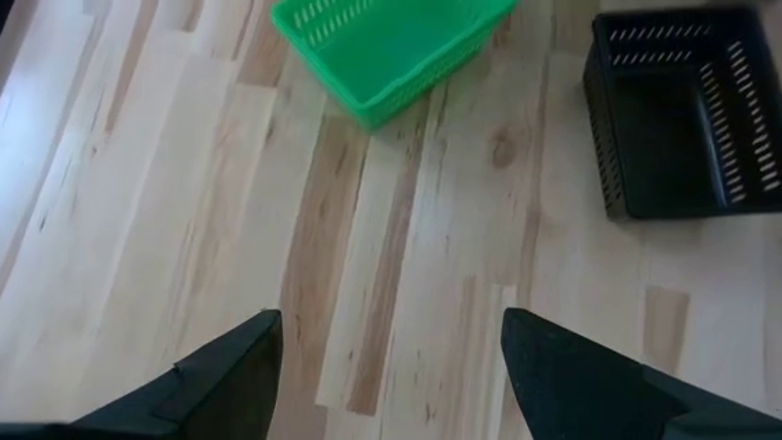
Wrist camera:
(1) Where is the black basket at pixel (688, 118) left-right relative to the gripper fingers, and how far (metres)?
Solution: Approximately 0.258 metres to the right.
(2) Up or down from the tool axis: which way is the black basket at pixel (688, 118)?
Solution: In the gripper's frame, the vertical direction toward the black basket at pixel (688, 118) is up.
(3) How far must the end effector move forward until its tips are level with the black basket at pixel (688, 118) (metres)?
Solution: Close to 0.282 metres.
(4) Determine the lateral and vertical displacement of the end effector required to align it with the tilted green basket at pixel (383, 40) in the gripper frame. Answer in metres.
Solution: It's 0.011 metres to the right and 0.097 metres up in the gripper's frame.
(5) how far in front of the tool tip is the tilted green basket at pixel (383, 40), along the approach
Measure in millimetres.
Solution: Something like 336 millimetres.
